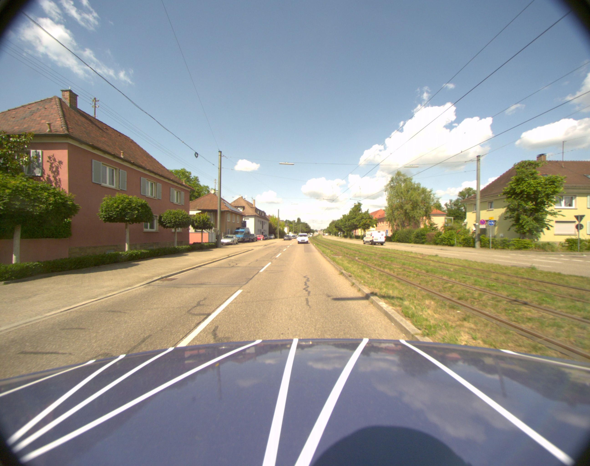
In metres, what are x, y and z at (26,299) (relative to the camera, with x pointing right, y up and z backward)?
(-7.32, -1.72, -5.62)

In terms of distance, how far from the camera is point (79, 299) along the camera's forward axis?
568 cm

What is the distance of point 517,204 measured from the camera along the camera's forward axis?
792 inches

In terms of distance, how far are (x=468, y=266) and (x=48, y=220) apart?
17183mm

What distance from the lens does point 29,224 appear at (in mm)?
6963

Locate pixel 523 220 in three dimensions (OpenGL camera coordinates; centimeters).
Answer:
(2261, 147, -2061)

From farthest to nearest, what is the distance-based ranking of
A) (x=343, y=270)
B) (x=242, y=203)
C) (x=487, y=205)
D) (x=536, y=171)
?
(x=242, y=203) > (x=487, y=205) > (x=536, y=171) > (x=343, y=270)

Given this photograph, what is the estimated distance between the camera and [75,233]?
11.6 meters

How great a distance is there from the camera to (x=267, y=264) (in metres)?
12.1

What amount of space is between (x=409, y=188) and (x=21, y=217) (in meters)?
48.8

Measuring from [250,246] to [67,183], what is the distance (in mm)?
18063

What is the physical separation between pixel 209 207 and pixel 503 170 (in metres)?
43.1

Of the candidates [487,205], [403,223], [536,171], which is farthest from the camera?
[403,223]

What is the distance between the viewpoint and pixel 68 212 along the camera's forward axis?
8.09 metres

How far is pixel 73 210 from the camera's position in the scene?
8.35 meters

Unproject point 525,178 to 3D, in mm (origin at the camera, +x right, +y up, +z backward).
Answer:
(22277, 5465, -20096)

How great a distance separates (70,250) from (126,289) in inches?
335

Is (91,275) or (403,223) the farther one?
(403,223)

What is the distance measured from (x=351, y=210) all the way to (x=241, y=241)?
170 ft

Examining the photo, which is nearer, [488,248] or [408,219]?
[488,248]

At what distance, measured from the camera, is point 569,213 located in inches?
874

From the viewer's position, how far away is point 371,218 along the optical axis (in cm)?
6124

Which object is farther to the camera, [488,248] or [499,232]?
[499,232]
